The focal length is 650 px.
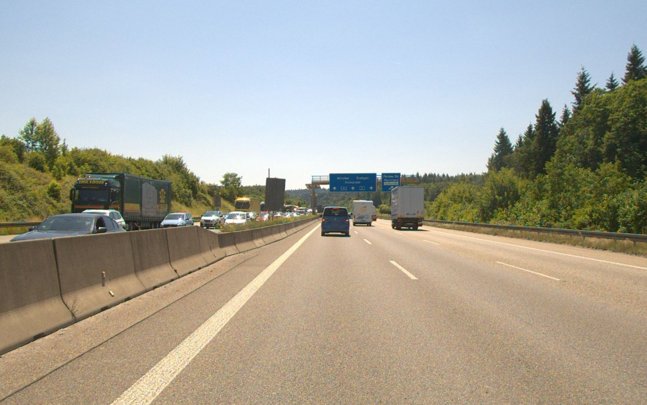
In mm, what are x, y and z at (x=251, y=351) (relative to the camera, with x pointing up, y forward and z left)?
(-1578, 7290, 800)

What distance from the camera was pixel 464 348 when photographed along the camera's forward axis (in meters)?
7.55

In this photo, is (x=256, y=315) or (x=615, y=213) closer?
(x=256, y=315)

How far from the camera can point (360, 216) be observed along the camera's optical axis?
78.2 m

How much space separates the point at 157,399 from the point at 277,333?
3123 mm

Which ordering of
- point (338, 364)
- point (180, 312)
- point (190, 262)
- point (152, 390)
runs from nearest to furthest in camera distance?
1. point (152, 390)
2. point (338, 364)
3. point (180, 312)
4. point (190, 262)

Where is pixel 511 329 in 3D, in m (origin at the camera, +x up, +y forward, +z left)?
(-1.65, 8.78, -2.55)

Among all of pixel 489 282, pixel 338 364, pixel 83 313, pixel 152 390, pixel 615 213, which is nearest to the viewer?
pixel 152 390

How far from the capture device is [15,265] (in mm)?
7996

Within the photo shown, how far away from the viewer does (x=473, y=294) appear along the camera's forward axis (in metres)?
12.6

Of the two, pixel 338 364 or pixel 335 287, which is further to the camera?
pixel 335 287

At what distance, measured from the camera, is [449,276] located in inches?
642

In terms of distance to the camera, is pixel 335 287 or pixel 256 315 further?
pixel 335 287

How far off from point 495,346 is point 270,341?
2678 millimetres

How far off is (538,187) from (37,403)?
5826 centimetres

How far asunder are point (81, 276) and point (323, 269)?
8.83m

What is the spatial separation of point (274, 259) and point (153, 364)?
49.0 feet

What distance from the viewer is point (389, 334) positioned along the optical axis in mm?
8466

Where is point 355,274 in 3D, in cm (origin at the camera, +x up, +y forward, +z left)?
(-175, 1665, -81)

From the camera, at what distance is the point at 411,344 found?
777 cm

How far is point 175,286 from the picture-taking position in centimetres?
1385

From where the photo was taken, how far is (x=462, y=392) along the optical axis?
18.6 feet

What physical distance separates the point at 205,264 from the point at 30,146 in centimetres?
6468
